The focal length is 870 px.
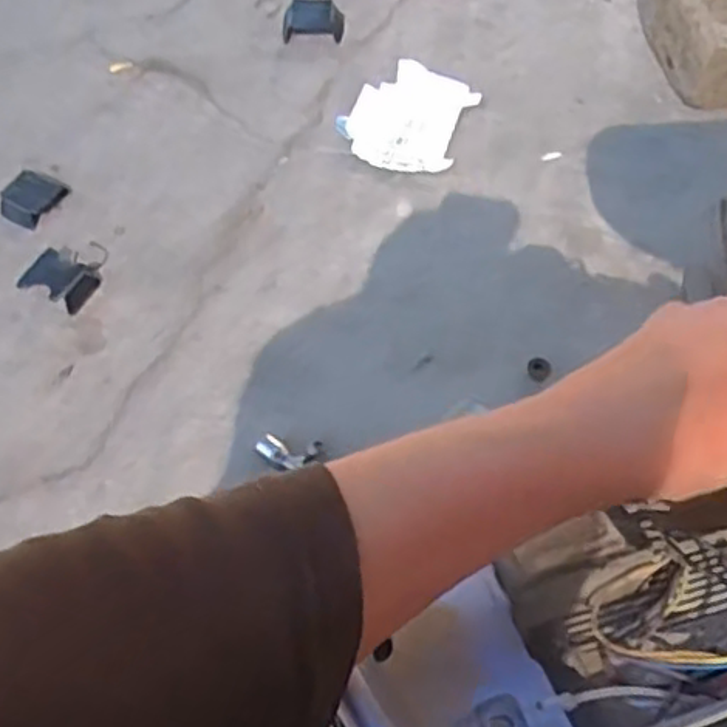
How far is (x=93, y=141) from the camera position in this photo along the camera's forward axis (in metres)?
1.194

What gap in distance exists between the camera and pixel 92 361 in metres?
1.015

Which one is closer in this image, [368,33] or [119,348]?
[119,348]

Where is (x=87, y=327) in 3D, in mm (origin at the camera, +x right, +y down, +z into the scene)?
(-331, -43, 1060)

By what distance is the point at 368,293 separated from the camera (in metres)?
1.055

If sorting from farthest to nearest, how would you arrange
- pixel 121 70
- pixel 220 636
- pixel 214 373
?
pixel 121 70, pixel 214 373, pixel 220 636

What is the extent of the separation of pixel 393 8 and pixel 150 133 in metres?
0.425

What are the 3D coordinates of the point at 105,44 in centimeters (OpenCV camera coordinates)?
(-37.3, -46.4, 128.6)

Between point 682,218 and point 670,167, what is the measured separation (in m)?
0.086

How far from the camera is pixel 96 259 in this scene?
109.0 centimetres

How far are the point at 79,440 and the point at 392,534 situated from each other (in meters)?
0.802

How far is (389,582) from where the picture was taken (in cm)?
24.8

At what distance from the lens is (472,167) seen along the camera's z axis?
113.4cm

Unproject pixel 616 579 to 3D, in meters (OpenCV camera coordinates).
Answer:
(0.096, 0.082, 0.327)

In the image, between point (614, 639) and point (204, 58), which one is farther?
point (204, 58)

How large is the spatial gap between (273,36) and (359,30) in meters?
0.128

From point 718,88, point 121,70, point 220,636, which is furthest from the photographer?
point 121,70

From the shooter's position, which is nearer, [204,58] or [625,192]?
[625,192]

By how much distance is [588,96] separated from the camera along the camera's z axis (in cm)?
119.1

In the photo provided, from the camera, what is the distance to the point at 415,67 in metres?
1.229

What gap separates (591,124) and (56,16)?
0.802 meters

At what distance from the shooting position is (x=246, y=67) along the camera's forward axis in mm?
1262

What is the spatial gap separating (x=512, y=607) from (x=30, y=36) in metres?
1.260
